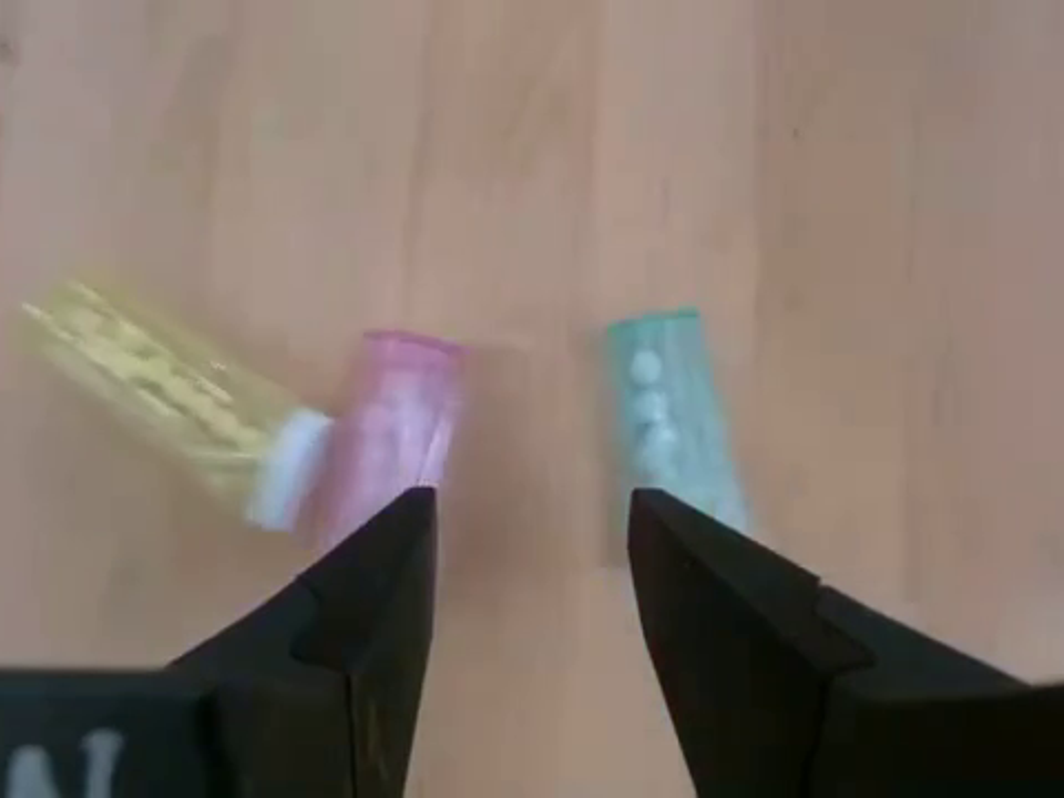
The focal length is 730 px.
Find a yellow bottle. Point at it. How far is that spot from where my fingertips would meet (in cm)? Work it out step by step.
Where the fingertips would meet: at (535, 518), depth ~ 10.9 cm
Yellow bottle: at (165, 400), depth ~ 16.0 cm
Ahead = object depth - fingertip depth = 16.0 - 10.9 = 5.1 cm
Right of the fingertips ~ -7.7 cm
Down from the fingertips ~ -1.8 cm
Straight-line distance = sqrt(ahead**2 + right**2 + down**2) = sqrt(5.1**2 + (-7.7)**2 + (-1.8)**2) = 9.4 cm
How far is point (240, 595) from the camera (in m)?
0.16
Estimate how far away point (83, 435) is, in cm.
15.6
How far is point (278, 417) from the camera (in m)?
0.16
